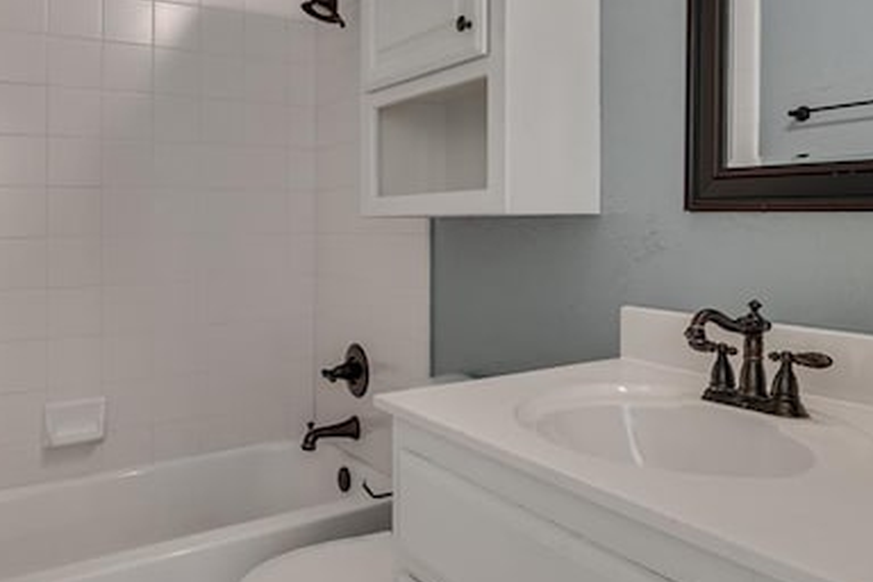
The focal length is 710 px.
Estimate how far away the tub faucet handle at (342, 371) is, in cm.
224.6
